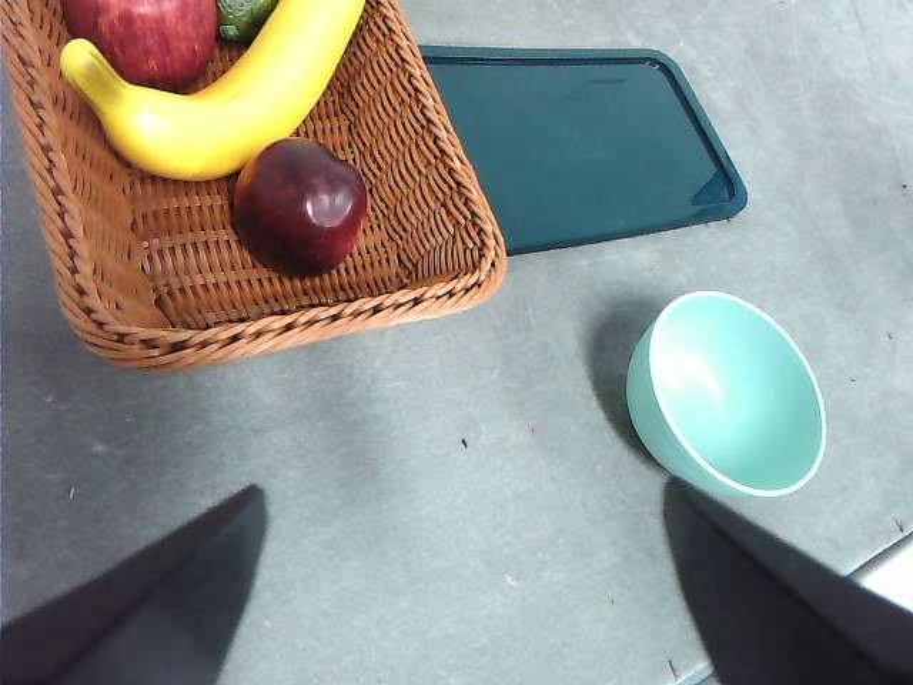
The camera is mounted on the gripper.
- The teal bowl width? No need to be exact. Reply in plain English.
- Width-wise, the teal bowl comes in at 5 in.
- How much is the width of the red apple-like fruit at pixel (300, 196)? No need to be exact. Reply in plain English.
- Edge to edge, the red apple-like fruit at pixel (300, 196) spans 2 in.
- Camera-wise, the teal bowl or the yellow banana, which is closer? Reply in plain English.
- Between the yellow banana and the teal bowl, the nearer to the camera turns out to be the yellow banana.
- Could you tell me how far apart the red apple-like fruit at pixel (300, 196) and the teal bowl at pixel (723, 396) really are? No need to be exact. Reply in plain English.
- Going straight from the red apple-like fruit at pixel (300, 196) to the teal bowl at pixel (723, 396) covers 12 in.
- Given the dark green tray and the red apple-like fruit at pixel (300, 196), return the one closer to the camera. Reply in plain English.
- Weighing the dark green tray against the red apple-like fruit at pixel (300, 196) for camera distance, the nearer is the red apple-like fruit.
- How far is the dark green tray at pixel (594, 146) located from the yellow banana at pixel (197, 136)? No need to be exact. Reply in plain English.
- Measured in 3D, the distance from the dark green tray at pixel (594, 146) to the yellow banana at pixel (197, 136) is 11 in.
